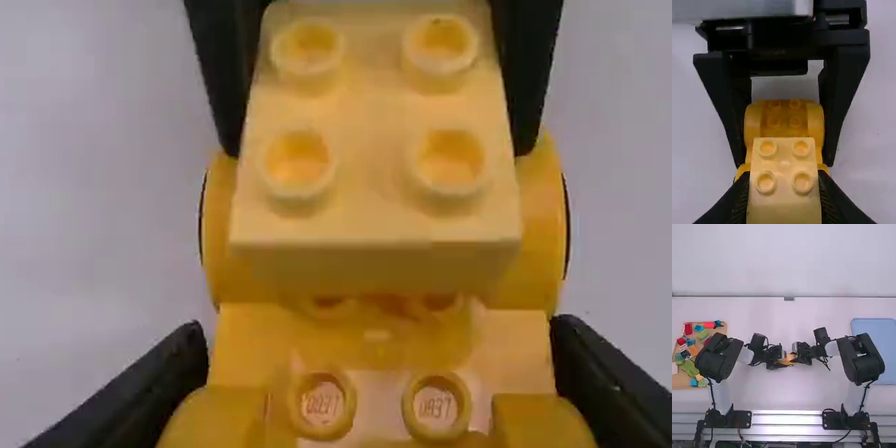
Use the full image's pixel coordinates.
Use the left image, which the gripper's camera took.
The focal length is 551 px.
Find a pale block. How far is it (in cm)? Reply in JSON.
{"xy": [374, 137], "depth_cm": 6.7}
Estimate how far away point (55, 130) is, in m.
0.13
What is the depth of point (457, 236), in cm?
6.1
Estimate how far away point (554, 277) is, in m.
0.09
